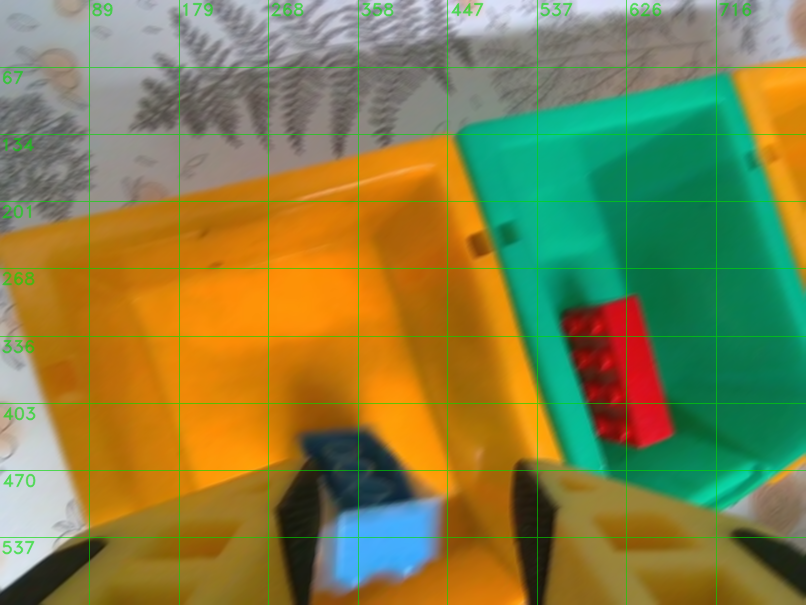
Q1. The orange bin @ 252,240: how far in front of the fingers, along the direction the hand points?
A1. 0.080 m

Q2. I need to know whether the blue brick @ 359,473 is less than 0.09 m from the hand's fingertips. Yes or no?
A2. yes

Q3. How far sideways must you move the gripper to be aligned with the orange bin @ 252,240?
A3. 0.052 m to the left

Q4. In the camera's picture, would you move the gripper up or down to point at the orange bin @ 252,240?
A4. up

